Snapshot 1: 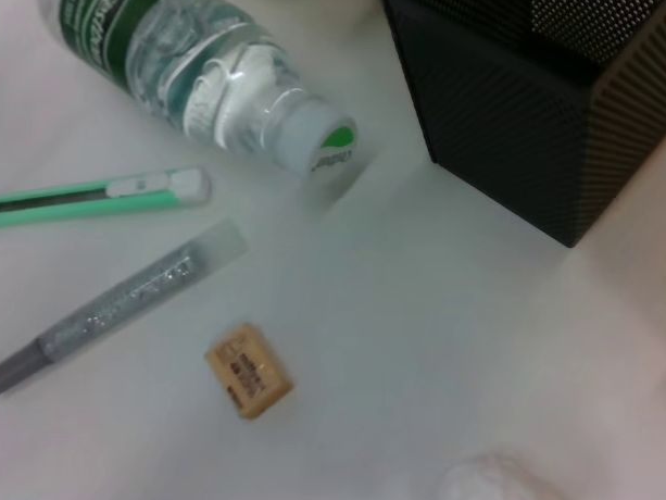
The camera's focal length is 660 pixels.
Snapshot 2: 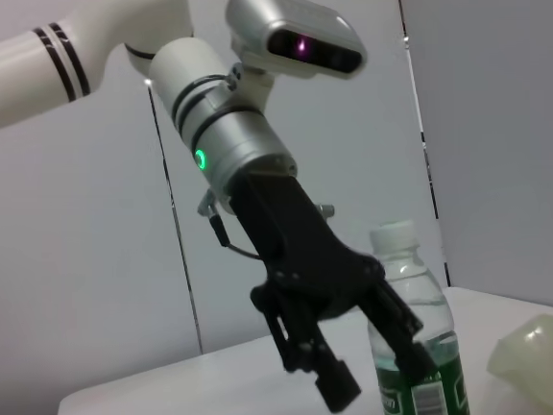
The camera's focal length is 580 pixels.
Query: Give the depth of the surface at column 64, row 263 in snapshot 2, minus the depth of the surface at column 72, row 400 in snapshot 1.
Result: 19.8 inches.
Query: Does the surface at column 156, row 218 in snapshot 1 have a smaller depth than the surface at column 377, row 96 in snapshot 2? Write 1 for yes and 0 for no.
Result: 1
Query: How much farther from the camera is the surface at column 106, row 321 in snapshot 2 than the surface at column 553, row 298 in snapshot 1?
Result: 22.1 inches.
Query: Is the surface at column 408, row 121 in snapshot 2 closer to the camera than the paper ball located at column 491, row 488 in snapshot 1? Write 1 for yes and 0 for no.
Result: 0
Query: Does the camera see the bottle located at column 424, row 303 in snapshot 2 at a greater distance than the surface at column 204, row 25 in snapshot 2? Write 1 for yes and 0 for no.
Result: 0
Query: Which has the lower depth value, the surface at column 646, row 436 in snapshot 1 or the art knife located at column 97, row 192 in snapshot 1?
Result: The surface at column 646, row 436 in snapshot 1.
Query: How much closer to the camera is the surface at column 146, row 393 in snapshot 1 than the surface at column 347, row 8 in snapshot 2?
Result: 23.6 inches.
